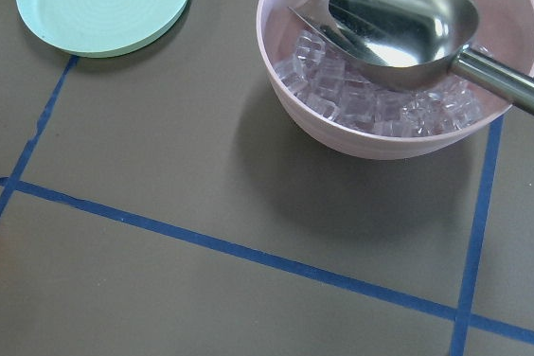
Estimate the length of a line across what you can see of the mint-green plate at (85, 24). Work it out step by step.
Real span ≈ 14.9 cm
Edges: (26, 24), (172, 24)
Span in pixels = 172 - 26 = 146 px
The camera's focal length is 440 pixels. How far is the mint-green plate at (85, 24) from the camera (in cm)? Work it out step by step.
Distance = focal length * real span / span in pixels = 440 * 14.9 / 146 = 44.9 cm
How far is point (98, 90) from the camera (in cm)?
42.4
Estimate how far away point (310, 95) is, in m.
0.350
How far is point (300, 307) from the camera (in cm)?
34.9
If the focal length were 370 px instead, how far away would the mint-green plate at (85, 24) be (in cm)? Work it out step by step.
Distance = focal length * real span / span in pixels = 370 * 14.9 / 146 = 37.8 cm
